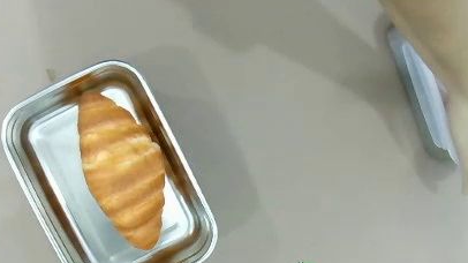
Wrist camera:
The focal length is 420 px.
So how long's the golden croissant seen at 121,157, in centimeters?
11.0 centimeters
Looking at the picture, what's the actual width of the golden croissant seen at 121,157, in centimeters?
6.8 centimeters
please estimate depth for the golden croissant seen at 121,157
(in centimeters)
33.9 centimeters
